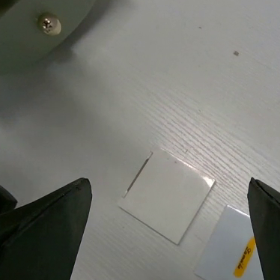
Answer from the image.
How far the fingers are from the yellow-labelled tile near <229, 257>? [mm] Roughly is fine. Roughly 170mm.
How far do the fingertips need to slide left or right to match up with the knob near <48, 23>? [mm] Roughly is fine. 134mm left.
Side offset from my fingertips to the plain tile near <167, 195>? [mm] Roughly is fine. 9mm left.
From where this photo was taken, how far away is the knob near <48, 23>? [mm] Roughly is fine. Roughly 303mm.
